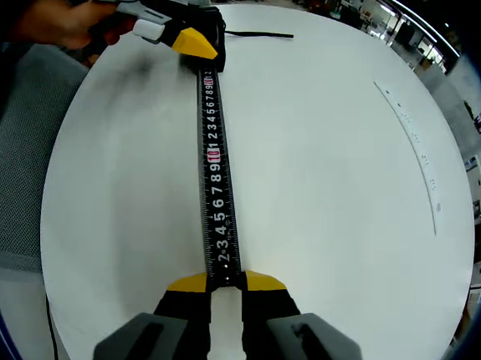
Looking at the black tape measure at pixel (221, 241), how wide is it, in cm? 2.2
